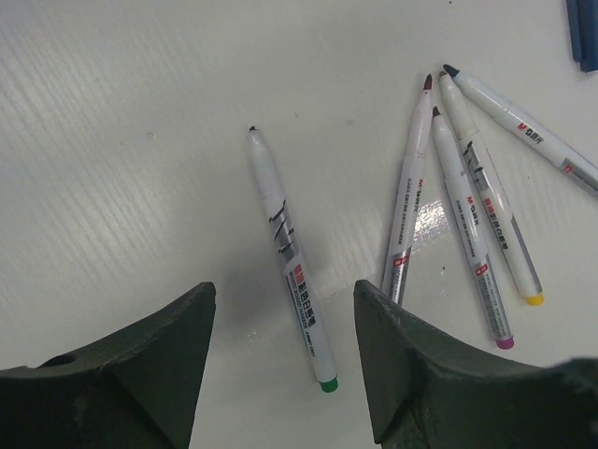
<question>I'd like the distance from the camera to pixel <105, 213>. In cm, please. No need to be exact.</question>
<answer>15 centimeters</answer>
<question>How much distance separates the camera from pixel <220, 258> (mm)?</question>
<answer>162 millimeters</answer>
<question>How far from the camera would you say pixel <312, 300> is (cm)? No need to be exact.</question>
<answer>17 centimeters</answer>
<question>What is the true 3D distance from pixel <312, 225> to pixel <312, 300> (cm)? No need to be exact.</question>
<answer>3 centimeters</answer>
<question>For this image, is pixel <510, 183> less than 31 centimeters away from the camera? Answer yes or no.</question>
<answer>yes</answer>
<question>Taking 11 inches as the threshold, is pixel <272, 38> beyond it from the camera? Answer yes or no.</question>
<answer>no</answer>
